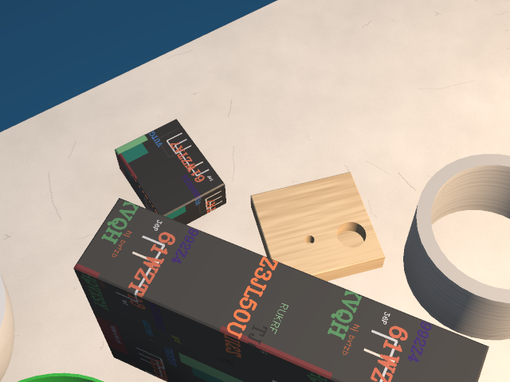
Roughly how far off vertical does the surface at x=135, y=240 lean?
About 90°
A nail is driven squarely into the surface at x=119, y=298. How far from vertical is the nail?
About 90°
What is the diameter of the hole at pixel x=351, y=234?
About 1.7cm
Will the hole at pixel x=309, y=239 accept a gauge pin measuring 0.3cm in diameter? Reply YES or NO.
YES
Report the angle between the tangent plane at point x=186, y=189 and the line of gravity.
About 90°
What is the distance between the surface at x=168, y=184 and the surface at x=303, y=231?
About 8.3cm
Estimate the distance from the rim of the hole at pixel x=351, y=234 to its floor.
About 1.0cm
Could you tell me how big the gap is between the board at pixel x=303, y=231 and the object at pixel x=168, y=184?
About 1.5cm
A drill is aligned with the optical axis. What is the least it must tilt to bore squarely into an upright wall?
About 57°
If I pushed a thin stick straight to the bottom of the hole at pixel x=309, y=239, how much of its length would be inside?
About 0.8cm
